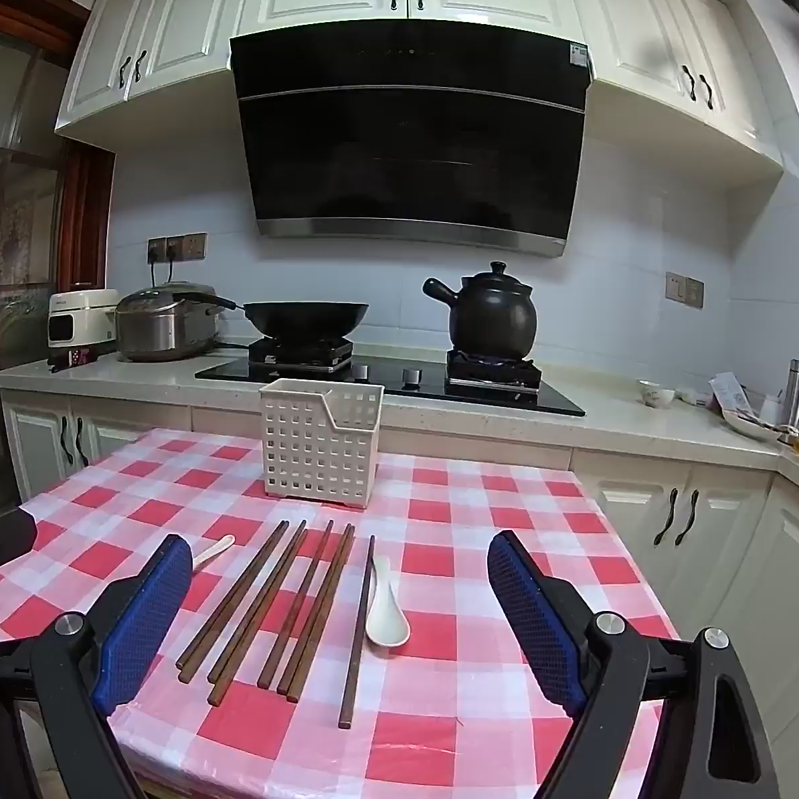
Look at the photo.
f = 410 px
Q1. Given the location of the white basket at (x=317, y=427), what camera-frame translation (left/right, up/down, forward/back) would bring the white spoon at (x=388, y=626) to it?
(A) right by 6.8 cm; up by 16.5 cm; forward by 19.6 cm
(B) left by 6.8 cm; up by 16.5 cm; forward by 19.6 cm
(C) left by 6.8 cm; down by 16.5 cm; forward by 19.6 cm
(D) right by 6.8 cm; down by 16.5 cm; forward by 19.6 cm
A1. B

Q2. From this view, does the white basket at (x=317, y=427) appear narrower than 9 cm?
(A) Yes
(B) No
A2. B

